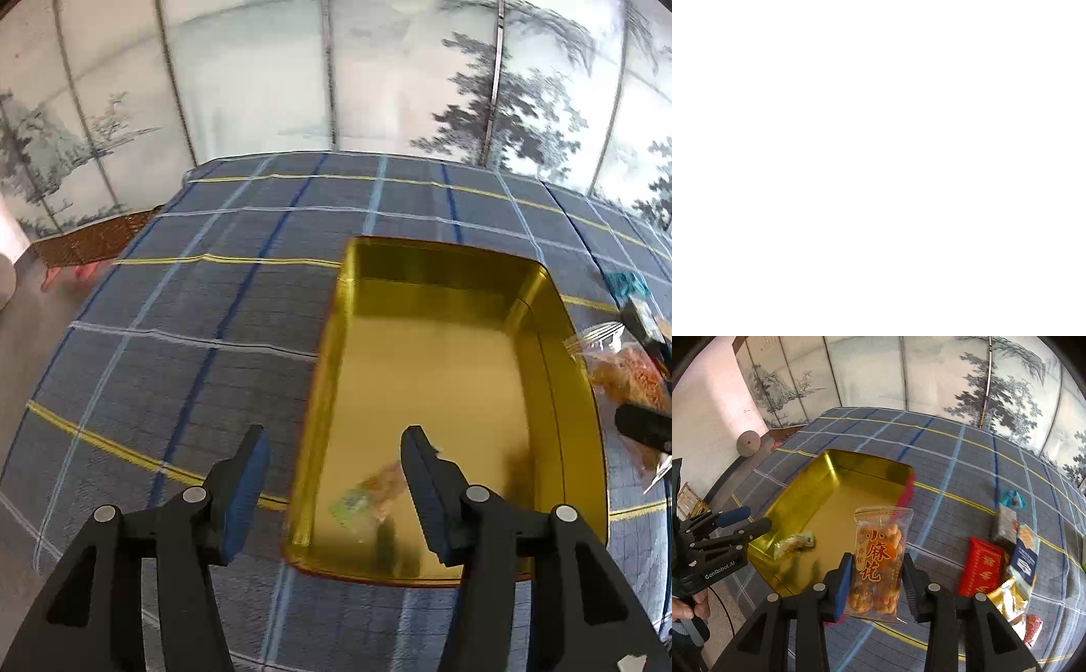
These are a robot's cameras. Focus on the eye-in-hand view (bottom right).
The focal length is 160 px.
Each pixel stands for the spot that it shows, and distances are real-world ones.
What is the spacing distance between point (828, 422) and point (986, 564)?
0.594 meters

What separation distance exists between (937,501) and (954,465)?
4.16 inches

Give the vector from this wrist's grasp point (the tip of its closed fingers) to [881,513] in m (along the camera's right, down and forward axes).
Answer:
(0.003, -0.038, 0.004)

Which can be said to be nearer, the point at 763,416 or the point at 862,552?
the point at 862,552

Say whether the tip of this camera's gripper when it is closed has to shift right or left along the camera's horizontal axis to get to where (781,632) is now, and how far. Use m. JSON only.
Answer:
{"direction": "left", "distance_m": 0.044}

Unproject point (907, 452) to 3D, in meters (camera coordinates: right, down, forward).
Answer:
(0.067, -0.135, 0.319)

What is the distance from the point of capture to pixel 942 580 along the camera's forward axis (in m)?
0.172

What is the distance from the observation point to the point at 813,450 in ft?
1.232

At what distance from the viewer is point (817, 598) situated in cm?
6.7

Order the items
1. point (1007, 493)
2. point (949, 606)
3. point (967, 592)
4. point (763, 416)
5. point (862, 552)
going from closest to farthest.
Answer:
point (949, 606), point (862, 552), point (967, 592), point (1007, 493), point (763, 416)

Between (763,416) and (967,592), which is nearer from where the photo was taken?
(967,592)

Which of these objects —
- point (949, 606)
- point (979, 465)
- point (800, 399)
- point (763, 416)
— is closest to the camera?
point (949, 606)

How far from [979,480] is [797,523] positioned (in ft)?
1.128

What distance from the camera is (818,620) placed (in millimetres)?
54

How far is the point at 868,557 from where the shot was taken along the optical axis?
109 millimetres

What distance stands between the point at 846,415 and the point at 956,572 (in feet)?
1.931

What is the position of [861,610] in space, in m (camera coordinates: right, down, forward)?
(-0.011, 0.067, 0.098)

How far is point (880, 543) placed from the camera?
11.5 cm

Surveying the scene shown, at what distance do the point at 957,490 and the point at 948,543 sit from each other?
10.3 centimetres

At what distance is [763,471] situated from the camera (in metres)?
0.371

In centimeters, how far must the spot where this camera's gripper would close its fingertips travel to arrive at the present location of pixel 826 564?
10.6

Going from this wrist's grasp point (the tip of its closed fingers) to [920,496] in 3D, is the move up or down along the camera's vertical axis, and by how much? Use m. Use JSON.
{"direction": "up", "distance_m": 0.067}

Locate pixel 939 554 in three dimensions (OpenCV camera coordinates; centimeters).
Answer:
(8.4, 5.2, 19.1)

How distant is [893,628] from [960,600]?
120 millimetres

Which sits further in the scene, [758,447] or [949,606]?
[758,447]

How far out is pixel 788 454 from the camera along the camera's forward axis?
0.392 metres

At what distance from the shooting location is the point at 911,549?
0.201m
